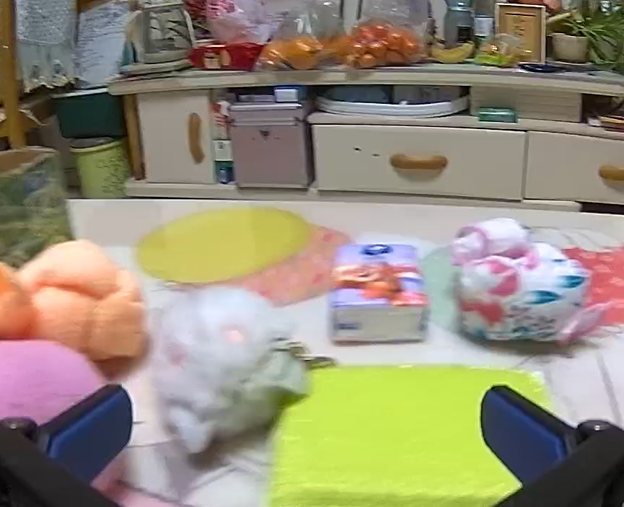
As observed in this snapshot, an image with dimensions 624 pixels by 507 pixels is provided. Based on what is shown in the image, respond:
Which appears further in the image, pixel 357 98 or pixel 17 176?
pixel 357 98

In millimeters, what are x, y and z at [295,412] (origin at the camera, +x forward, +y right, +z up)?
(208, -7, -63)

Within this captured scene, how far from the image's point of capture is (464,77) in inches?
43.86

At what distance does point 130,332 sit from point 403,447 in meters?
0.145

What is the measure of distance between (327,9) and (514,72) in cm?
44.2

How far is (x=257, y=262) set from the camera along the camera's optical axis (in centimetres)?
35.7

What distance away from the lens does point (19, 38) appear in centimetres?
120.9

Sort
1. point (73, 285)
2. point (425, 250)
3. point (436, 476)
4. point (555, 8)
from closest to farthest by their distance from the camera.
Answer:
point (436, 476)
point (73, 285)
point (425, 250)
point (555, 8)

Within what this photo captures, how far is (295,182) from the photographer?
1294 mm

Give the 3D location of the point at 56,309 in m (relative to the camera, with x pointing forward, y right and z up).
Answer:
(0.223, -0.116, -0.025)

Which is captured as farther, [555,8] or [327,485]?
[555,8]

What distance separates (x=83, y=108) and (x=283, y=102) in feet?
2.119

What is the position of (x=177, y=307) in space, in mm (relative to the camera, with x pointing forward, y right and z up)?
(217, -56, -22)

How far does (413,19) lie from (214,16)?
486 mm

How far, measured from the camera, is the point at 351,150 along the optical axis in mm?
1232

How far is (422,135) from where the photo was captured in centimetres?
118.0

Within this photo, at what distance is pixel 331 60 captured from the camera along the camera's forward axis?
3.851 ft

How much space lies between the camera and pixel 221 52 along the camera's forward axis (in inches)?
48.89

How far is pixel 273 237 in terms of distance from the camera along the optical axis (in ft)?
1.280

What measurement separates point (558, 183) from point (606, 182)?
121 millimetres

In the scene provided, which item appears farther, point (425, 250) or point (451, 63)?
point (451, 63)

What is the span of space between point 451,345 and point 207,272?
0.554 ft

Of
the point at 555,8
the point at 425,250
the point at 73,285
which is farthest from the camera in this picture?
the point at 555,8
